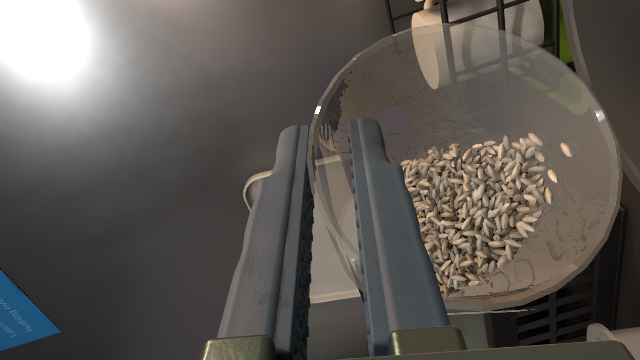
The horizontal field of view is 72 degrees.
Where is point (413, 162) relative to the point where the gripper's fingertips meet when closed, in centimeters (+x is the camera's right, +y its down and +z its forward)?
(4.6, 0.5, 7.2)

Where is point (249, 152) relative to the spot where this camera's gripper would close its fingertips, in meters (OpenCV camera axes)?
(-0.116, -0.030, 0.540)

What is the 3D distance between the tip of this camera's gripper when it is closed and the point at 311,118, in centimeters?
52.8

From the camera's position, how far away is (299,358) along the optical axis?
0.083 m

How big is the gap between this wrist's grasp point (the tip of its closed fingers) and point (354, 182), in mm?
39

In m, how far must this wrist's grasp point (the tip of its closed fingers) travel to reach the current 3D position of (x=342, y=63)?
0.507

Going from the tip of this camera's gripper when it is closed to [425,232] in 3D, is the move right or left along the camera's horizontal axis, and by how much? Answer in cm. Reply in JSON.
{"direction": "right", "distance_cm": 5.0}

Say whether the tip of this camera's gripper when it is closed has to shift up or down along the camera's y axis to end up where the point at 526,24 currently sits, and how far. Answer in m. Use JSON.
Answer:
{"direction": "up", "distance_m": 0.116}

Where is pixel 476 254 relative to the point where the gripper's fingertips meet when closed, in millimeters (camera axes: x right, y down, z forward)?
(65, 47, 29)

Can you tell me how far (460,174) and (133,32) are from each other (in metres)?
0.535

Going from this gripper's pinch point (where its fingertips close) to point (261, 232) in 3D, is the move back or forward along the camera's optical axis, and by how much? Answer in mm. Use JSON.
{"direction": "back", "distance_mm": 60}

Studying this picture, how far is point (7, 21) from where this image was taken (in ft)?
1.868

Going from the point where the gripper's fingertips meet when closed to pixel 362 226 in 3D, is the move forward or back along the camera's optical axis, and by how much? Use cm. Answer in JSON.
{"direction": "back", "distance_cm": 6.2}

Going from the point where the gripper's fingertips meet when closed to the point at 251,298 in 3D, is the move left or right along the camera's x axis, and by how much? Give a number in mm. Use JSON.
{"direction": "left", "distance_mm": 18}

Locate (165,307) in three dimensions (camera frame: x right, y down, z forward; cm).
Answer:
(-30.0, 24.8, 86.3)

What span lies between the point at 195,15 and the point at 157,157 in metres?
0.228

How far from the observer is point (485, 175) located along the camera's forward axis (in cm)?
19.5

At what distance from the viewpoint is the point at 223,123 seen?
2.220ft

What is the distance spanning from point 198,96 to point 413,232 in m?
0.599

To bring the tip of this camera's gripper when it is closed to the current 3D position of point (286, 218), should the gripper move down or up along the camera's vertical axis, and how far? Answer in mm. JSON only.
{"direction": "down", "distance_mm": 24}
